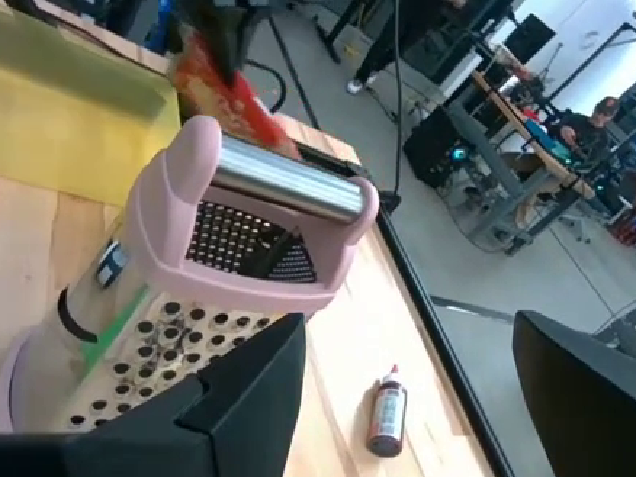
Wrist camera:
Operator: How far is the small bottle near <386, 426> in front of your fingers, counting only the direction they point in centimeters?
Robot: 29.8 centimeters
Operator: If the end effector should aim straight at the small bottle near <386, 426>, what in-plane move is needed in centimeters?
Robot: left by 0.1 centimeters / down by 27.8 centimeters
